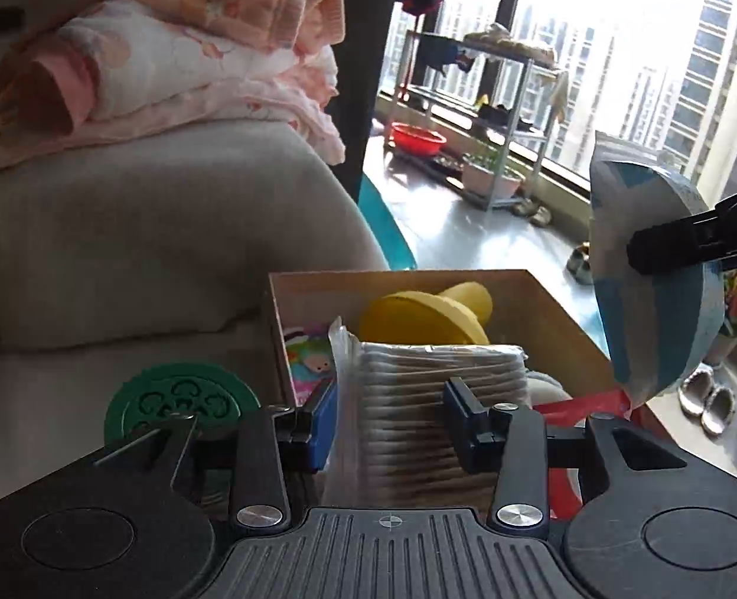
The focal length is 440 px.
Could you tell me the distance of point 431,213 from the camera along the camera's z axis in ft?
6.332

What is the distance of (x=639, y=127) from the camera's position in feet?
5.744

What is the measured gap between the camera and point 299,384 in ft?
0.785

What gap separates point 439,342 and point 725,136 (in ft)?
6.964

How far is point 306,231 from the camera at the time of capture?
27.7 centimetres

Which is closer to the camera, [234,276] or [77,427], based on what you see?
[77,427]

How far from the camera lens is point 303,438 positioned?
0.093 meters

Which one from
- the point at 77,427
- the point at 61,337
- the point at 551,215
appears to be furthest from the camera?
the point at 551,215

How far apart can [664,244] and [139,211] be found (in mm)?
259

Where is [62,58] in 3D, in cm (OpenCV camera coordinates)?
(-17.0, -12.9, 17.1)

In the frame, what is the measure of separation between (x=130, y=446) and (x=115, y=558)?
3.3 centimetres

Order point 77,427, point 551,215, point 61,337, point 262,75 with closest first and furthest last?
point 77,427 → point 61,337 → point 262,75 → point 551,215

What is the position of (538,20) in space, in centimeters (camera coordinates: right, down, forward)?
(92.0, -151.8, 193.8)

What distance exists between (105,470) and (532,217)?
2.187 meters

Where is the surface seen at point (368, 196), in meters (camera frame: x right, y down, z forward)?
(0.000, -0.262, 1.108)

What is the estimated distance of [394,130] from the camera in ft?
8.044

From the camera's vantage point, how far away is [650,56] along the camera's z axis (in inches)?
61.65

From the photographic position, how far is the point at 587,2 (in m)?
1.683

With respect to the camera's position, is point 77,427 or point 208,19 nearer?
point 77,427

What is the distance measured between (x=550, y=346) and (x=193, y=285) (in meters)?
0.248

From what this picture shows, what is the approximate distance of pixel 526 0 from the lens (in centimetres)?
194.2

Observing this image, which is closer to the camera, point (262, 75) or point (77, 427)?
point (77, 427)

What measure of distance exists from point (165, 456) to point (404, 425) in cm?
6.8
